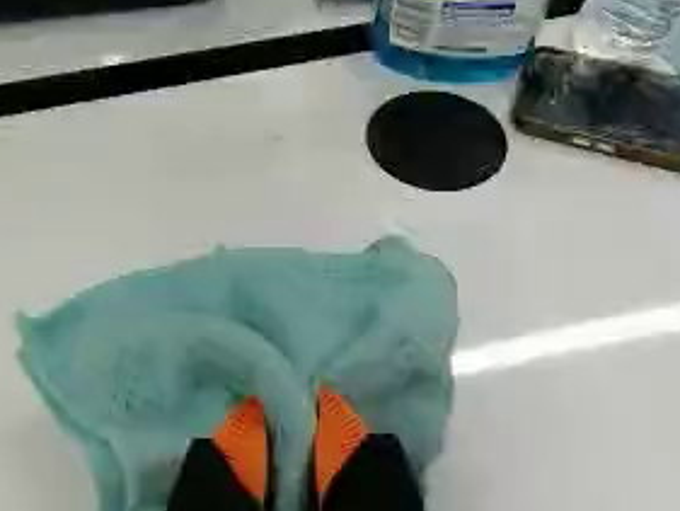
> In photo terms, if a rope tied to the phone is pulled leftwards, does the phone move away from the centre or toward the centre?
toward the centre
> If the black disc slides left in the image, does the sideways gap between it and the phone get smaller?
no
